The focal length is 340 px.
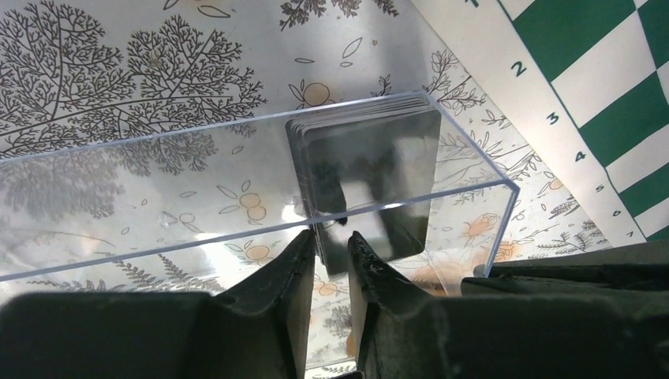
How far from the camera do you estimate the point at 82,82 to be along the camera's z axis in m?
0.116

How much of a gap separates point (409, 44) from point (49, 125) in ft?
0.448

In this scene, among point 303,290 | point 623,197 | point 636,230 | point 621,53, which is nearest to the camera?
point 303,290

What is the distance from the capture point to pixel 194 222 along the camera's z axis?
0.165 meters

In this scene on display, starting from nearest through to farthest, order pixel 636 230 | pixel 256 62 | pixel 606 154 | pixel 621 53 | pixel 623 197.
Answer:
pixel 256 62
pixel 621 53
pixel 606 154
pixel 623 197
pixel 636 230

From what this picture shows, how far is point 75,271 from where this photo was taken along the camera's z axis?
173 mm

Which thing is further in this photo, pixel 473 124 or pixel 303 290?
pixel 473 124

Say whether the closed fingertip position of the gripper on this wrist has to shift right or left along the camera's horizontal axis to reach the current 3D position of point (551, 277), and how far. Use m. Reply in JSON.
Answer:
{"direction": "right", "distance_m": 0.066}

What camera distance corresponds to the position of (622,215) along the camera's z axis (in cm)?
22.1

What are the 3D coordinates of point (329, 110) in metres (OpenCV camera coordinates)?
(-0.003, -0.033, 0.138)

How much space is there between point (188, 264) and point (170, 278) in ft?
0.054

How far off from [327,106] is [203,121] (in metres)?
0.050

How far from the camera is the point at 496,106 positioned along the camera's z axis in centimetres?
15.1

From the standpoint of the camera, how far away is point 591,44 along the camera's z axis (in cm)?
13.7

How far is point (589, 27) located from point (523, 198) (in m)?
0.094

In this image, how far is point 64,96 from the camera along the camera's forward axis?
0.386 feet

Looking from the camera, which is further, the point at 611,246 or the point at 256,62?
the point at 611,246

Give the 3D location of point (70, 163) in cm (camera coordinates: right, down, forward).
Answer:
(-10.6, -1.2, 13.4)

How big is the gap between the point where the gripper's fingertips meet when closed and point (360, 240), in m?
0.024

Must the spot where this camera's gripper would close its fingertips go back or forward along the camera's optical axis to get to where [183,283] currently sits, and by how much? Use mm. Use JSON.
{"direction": "forward", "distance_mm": 44}

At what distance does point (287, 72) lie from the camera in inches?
4.94

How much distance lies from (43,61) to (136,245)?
9.0cm

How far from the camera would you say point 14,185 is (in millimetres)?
136

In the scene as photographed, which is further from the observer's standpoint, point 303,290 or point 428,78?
point 428,78

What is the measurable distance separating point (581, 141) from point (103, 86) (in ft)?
0.703

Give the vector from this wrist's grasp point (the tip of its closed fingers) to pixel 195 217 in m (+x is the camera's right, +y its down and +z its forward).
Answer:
(-0.066, -0.007, 0.014)

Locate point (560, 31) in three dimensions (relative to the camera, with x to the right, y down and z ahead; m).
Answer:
(0.088, -0.063, 0.131)
